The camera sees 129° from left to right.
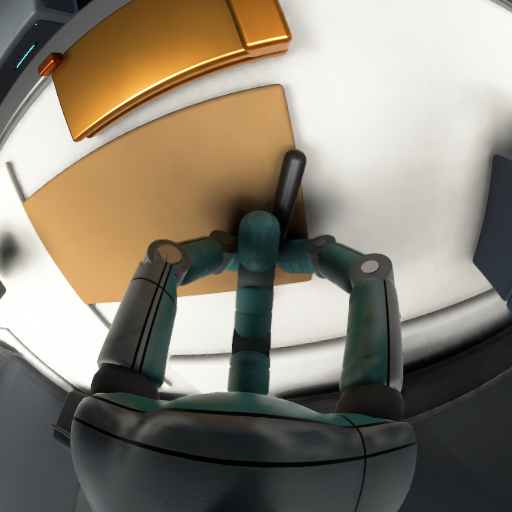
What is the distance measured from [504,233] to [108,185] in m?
0.267

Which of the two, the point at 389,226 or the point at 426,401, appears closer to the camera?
the point at 389,226

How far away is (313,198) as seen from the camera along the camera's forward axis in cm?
12.4

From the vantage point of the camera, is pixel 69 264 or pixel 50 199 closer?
pixel 50 199

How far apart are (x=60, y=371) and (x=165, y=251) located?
28.16 inches

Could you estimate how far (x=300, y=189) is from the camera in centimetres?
11.2

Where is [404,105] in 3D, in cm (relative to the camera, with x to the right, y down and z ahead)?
(8.1, -8.2, 8.6)

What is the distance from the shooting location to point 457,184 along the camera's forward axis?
10.7 centimetres

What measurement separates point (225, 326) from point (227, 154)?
0.148m

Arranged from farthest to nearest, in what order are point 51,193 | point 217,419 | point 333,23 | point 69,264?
point 69,264, point 51,193, point 333,23, point 217,419

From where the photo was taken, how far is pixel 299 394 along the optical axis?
26.2 cm

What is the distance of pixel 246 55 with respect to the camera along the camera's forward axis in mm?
67

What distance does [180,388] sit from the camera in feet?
1.024

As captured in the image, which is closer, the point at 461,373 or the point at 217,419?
the point at 217,419

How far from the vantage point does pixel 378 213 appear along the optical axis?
12.6 cm

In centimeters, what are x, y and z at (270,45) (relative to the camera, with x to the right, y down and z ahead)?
(0.6, -8.0, 6.0)

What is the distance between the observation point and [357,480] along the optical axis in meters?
0.021

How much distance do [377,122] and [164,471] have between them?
146 millimetres

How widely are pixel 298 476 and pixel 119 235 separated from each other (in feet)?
0.508

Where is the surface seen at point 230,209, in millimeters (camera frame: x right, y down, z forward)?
(-14, -25, 120)

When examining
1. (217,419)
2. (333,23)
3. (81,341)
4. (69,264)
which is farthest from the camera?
(81,341)

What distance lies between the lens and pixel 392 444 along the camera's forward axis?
0.093ft

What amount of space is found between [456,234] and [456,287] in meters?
0.071
